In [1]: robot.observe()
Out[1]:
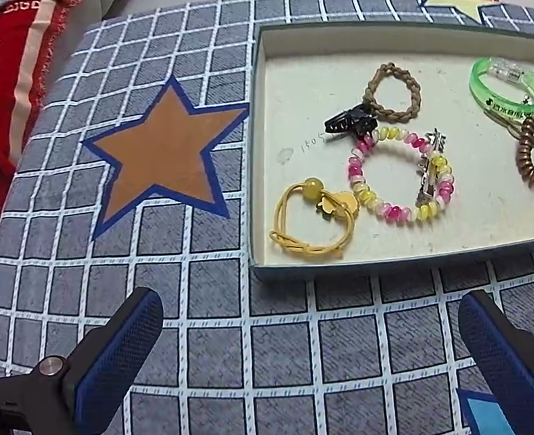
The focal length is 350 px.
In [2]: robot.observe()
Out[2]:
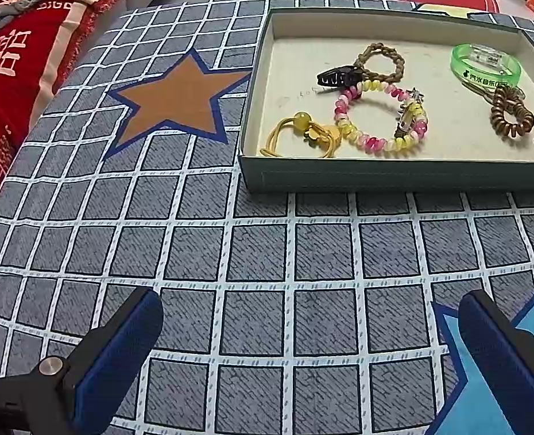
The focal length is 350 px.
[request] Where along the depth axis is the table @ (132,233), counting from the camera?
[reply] about 8.9 in
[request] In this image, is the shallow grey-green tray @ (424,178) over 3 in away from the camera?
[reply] yes
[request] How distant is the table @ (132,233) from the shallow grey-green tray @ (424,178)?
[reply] about 7.6 in
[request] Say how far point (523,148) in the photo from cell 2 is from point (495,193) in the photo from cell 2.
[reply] about 2.5 in
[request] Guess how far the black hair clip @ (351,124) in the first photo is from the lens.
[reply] about 9.3 in
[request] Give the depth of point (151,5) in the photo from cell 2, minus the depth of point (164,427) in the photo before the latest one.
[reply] 61.1 in
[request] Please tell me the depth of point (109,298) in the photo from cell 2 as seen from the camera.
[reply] about 7.9 in
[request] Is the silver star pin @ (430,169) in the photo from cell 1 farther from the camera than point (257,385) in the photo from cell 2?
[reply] yes
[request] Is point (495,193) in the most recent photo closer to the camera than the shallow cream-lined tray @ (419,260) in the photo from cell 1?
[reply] no
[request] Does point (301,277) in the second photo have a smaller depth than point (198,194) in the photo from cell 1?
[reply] yes
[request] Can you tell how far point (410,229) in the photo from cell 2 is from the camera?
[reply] about 8.1 in
